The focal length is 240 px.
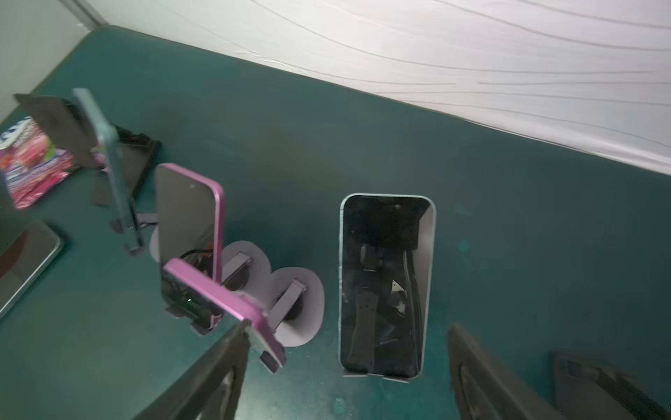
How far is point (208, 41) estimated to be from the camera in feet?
1.52

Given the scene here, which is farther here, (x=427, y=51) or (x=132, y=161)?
(x=132, y=161)

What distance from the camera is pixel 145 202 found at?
0.36 meters

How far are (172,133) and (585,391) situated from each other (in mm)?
624

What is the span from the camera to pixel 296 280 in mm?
286

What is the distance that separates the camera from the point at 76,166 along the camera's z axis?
382 mm

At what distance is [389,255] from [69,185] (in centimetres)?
52.3

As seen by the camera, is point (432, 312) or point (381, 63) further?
point (381, 63)

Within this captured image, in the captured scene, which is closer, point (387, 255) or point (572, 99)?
point (387, 255)

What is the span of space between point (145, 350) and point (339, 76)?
1.478 ft

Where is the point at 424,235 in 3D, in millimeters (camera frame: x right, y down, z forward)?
(58, 23, 179)

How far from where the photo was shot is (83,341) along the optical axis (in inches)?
11.52

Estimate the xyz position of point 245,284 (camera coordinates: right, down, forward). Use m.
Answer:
(-0.129, 0.097, 0.298)

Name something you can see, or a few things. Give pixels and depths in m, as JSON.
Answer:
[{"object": "black-screened pale-edged phone", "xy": [384, 284], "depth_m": 0.190}]

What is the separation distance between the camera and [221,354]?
0.08 meters

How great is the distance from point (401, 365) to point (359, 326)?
4.7cm

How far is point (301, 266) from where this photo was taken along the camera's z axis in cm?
30.3

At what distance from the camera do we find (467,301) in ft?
0.90
